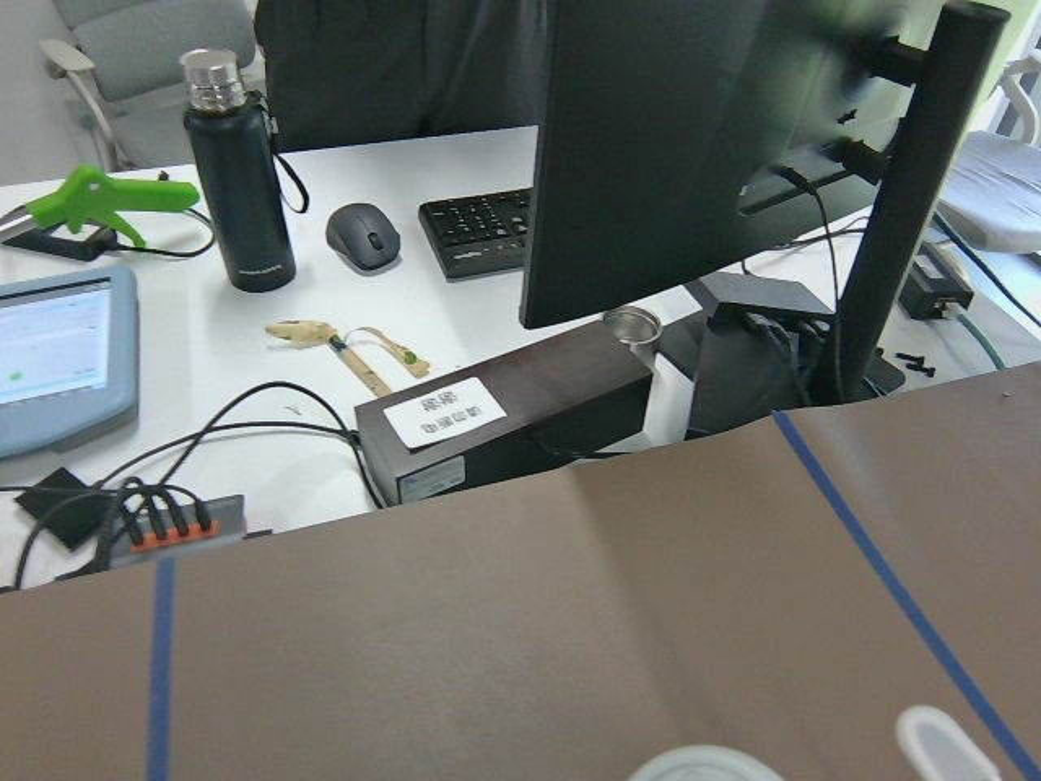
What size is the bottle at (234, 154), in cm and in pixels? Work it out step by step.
Physical size ≈ 22.9 cm
Opposite edges: (204, 49), (272, 288)
Size in pixels = √((272 − 204)² + (288 − 49)²) = 248 px
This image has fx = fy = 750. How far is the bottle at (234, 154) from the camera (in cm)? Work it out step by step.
Distance from the camera = focal length × physical size / size in pixels = 750 × 22.9 / 248 = 69.3 cm
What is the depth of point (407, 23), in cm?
98.1
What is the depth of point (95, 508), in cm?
56.5
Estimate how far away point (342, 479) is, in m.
0.608
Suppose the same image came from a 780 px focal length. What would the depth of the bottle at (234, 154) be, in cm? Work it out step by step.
Distance from the camera = focal length × physical size / size in pixels = 780 × 22.9 / 248 = 72.0 cm
